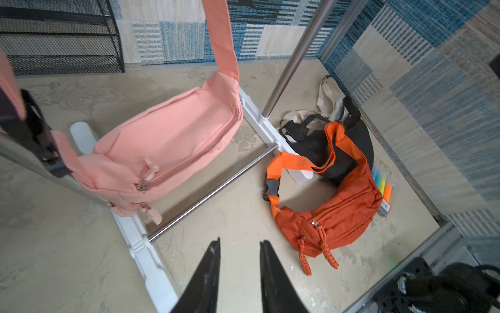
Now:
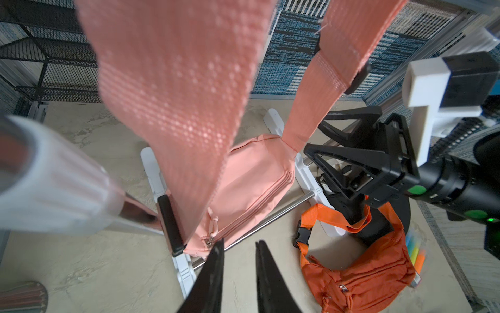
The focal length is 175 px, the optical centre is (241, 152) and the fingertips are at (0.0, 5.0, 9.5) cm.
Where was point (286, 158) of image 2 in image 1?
[229, 92]
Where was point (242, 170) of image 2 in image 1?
[187, 119]
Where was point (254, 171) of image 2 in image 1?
[200, 118]
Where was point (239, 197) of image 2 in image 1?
[184, 145]
